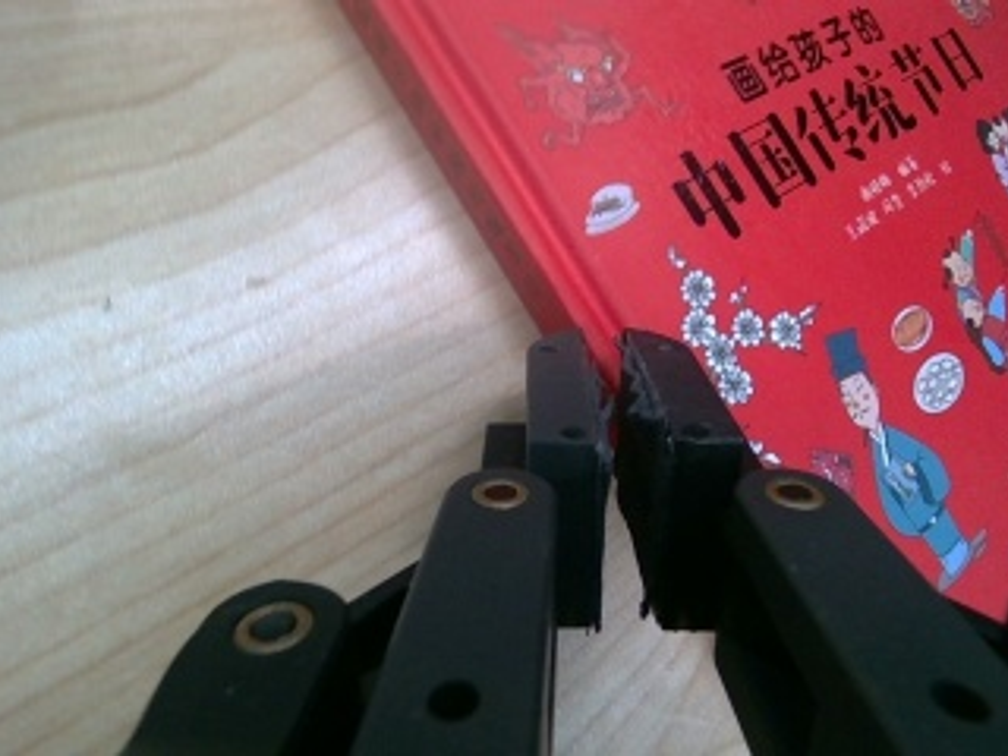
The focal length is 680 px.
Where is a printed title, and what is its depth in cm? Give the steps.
Pixel: (801, 140)
Edges: (775, 41), (845, 161)
Apparent size = sqrt((845 - 775)^2 + (161 - 41)^2) = 139 px
Actual size: about 2.9 cm
Depth = focal length * actual size / apparent size = 680 * 2.9 / 139 = 14.2 cm
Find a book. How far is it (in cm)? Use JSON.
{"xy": [782, 181], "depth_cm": 13.2}
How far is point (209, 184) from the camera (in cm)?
10.1
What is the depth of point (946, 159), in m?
0.163
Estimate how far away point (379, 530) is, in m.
0.097
